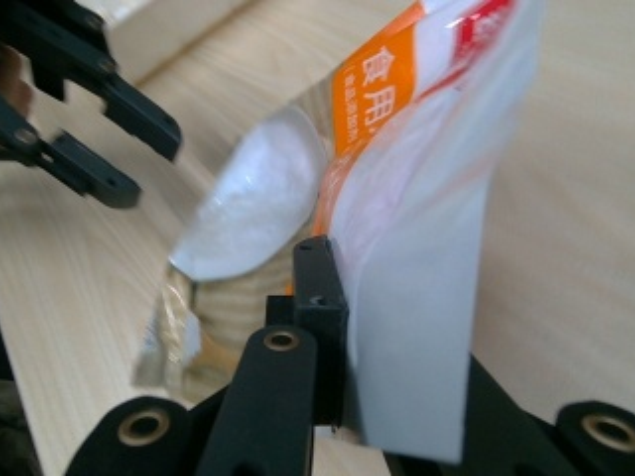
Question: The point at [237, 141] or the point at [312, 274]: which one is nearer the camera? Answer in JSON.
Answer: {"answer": "point at [312, 274]"}

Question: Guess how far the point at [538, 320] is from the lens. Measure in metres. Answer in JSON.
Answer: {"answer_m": 0.171}

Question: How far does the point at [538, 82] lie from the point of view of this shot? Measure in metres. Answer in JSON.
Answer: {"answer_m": 0.233}

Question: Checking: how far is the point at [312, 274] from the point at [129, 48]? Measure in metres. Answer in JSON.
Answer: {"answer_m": 0.299}

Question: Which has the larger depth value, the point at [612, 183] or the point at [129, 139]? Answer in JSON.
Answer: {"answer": "point at [129, 139]"}

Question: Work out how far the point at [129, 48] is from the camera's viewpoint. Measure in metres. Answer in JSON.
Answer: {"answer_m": 0.311}

